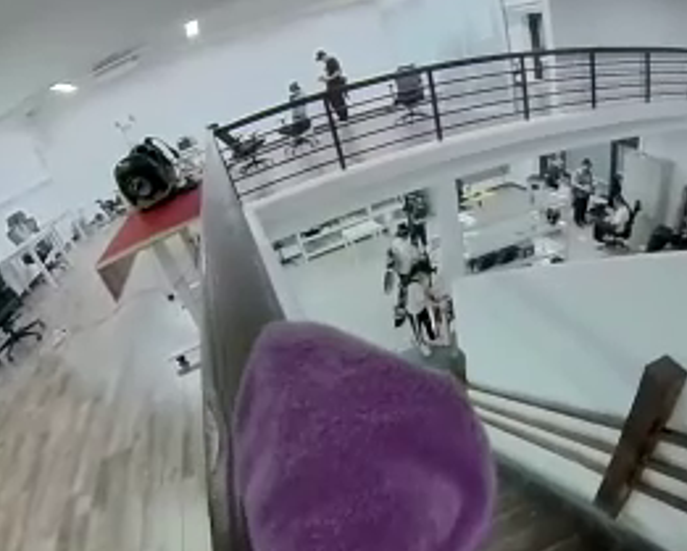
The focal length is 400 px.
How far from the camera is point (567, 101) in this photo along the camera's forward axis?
17.281 feet

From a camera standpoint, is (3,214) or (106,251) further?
(3,214)

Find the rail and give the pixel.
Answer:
(227, 304)

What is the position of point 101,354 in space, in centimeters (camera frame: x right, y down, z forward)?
(-186.2, 51.6, 271.8)

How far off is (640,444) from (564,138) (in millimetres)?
4701

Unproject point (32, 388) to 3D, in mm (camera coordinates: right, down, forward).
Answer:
(-2519, 758, 2606)

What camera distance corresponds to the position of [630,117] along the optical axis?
520.1cm

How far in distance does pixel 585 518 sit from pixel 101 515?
8.884 ft

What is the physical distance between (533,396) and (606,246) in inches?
252.02

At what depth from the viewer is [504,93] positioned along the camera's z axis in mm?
5278

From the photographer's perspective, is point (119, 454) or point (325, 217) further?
point (325, 217)

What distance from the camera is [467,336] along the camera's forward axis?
348.3cm

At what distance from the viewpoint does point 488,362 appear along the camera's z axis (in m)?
3.201

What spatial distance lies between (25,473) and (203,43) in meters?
7.078

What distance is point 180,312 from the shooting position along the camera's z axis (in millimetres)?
2893

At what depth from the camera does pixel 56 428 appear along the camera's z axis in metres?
2.017

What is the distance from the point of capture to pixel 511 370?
2844mm

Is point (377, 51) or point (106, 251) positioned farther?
point (377, 51)

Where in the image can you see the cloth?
[351, 504]
